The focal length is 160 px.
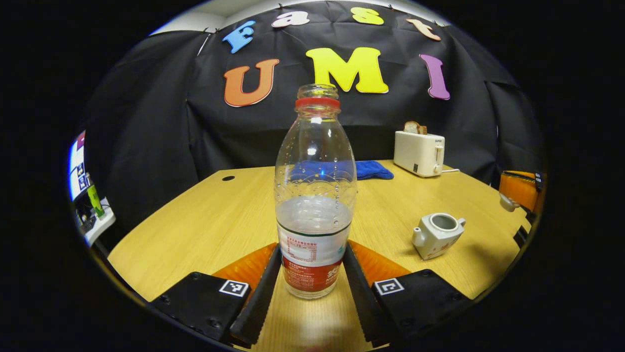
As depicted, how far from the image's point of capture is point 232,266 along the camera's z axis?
0.089 metres

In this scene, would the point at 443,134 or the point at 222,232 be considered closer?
the point at 222,232

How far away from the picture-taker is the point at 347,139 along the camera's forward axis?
0.345ft

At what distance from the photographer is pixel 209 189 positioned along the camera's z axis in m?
0.483

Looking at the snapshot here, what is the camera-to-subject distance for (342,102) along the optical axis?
59.5cm

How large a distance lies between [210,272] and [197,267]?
0.030 meters

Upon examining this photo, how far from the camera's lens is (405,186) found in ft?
1.343

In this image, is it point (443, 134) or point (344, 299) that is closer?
point (344, 299)

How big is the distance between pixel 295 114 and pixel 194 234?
2.015 ft

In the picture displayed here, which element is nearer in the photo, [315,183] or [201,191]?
[315,183]

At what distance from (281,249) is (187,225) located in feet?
0.993

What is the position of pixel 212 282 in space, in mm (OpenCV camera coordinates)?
(-59, 70, 59)

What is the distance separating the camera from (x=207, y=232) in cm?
25.1

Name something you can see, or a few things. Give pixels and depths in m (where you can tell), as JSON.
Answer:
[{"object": "small white lid", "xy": [505, 202]}, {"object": "uncapped water bottle", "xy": [315, 196]}, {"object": "open teapot", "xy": [437, 236], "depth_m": 0.139}, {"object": "wooden table", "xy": [205, 221], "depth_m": 0.289}]

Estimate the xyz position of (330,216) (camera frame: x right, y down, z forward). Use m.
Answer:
(0.012, 0.029, 0.098)

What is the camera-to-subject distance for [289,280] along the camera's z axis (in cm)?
12.0

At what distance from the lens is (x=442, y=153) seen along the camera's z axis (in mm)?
401

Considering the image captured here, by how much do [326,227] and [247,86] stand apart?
799mm
